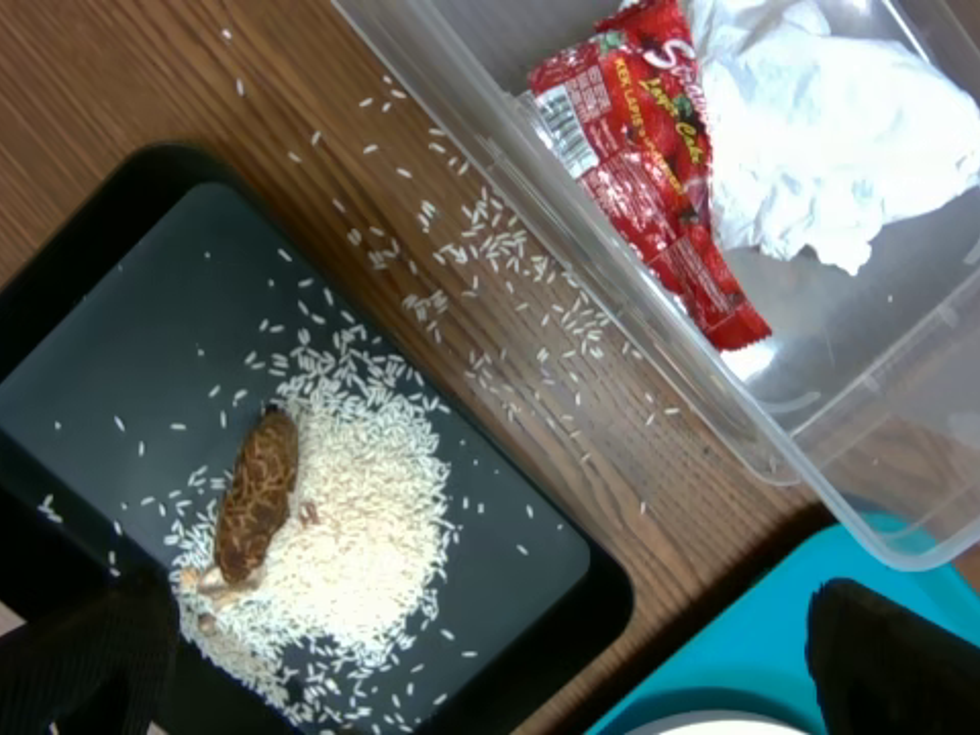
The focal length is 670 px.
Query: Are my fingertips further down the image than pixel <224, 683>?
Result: no
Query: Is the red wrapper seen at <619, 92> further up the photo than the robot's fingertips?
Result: yes
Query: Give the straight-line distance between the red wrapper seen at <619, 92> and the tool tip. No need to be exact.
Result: 0.21 m
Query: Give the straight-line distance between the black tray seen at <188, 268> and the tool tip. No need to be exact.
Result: 0.24 m
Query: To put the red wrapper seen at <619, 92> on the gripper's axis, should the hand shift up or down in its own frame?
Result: up
